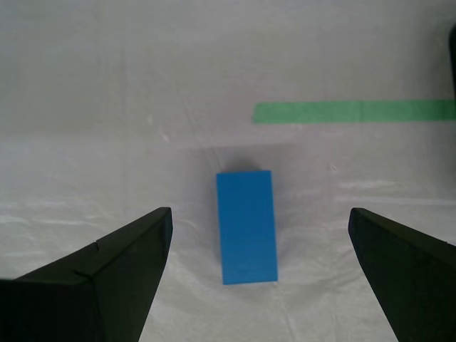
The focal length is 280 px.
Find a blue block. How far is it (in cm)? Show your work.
Position in the image: (244, 192)
Opposite edges: (243, 172), (250, 282)
Size in the image = √((250 - 243)² + (282 - 172)²) = 110 px
Real size ≈ 7.8 cm
Depth = focal length × real size / size in the image = 280 × 7.8 / 110 = 19.9 cm
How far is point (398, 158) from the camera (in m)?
0.238
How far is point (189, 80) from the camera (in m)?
0.236
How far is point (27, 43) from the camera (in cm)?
23.6
